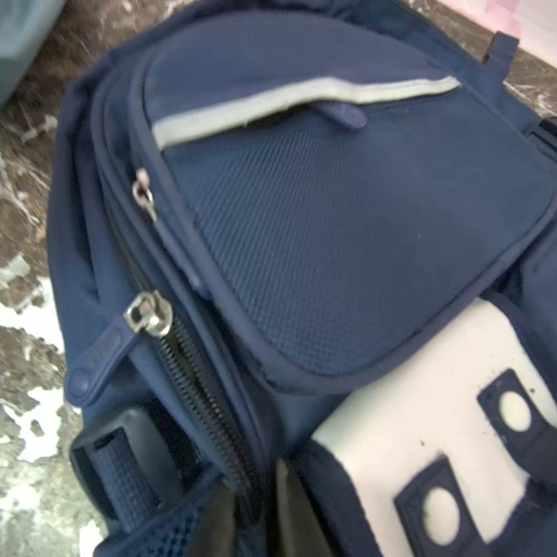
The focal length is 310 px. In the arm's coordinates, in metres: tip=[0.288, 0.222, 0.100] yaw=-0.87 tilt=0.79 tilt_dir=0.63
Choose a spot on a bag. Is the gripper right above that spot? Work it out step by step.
Bag: at (309, 178)
Going straight down, the gripper lands at: (251, 457)
Offset right in the image ≈ 0.022 m
Offset up in the image ≈ 0.089 m
Image right, in the arm's axes = (cos(yaw), sin(yaw)) = (cos(-0.87), sin(-0.87)) = (0.645, -0.764)
Image up, in the arm's axes = (-sin(yaw), cos(yaw)) = (0.764, 0.645)
Move = offset right · image right + offset up · image up = 0.022 · (0.645, -0.764) + 0.089 · (0.764, 0.645) = (0.082, 0.041) m
New position = tip + move = (0.288, 0.222) + (0.082, 0.041) = (0.370, 0.263) m
Length of the move = √(0.082² + 0.041²) = 0.092 m
Lined up (within 0.02 m)? 0.092 ≥ 0.02, so no
